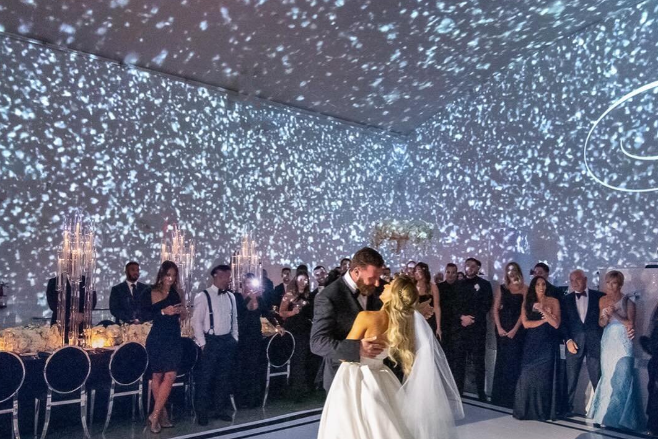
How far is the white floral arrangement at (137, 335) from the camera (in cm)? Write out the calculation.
Endpoints: (119, 328), (151, 328)
Physical size ≈ 28.1 cm
Size in the image = 151 - 119 = 32 px
Focal length ≈ 590 px
Depth = focal length · physical size / size in the image = 590 · 28.1 / 32 = 518.1 cm
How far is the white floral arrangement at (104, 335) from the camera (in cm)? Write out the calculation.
Endpoints: (86, 335), (122, 335)
Physical size ≈ 32.0 cm
Size in the image = 122 - 86 = 36 px
Depth = focal length · physical size / size in the image = 590 · 32.0 / 36 = 524.4 cm
